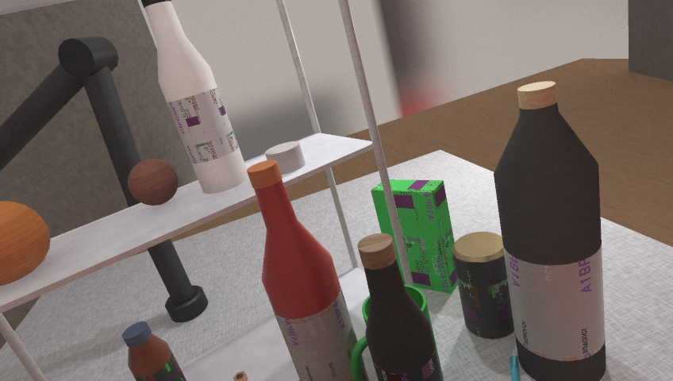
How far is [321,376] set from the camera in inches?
17.55

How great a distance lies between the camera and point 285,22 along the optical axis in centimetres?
60.0

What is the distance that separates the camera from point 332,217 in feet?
3.241

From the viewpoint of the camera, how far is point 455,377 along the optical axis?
489 mm

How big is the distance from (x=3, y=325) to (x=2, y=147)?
0.892 feet

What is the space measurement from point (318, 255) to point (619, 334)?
14.31 inches

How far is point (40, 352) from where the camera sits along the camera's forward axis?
0.775m

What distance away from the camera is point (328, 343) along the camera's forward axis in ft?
1.420

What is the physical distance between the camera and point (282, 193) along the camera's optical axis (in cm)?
40.1

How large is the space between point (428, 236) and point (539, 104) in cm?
28.4

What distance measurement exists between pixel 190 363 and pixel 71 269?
292 mm

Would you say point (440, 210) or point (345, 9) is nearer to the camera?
point (345, 9)

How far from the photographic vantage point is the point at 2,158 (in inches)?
24.85

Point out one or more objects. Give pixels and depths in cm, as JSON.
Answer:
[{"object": "bottle", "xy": [194, 103], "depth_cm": 46.7}, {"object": "cylinder", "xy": [286, 156], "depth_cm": 49.7}, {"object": "can", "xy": [483, 284], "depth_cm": 49.2}]

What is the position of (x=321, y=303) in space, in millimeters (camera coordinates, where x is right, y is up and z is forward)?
(-15, -113, 419)

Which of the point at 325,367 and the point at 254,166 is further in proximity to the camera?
the point at 325,367

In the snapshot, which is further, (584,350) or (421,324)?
(584,350)

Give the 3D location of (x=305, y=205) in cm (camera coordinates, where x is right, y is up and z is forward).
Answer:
(-8.0, -3.8, 110.1)
